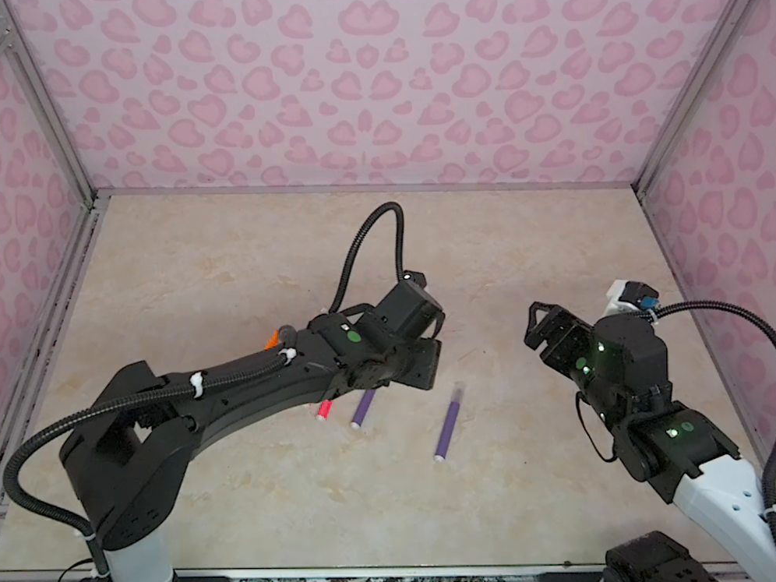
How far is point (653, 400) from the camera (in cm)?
59.8
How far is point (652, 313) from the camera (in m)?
0.673
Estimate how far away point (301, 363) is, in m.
0.561
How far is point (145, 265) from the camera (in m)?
1.116
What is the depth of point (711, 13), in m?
0.969
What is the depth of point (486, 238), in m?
1.150
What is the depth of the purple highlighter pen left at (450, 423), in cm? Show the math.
Actual size ≈ 13.1 cm
Edges: (437, 462), (463, 384)
Apparent size = √((463 − 437)² + (462 − 384)²) = 82 px
Focal length ≈ 580 px
Depth = focal length × actual size / apparent size = 580 × 13.1 / 82 = 92.7 cm
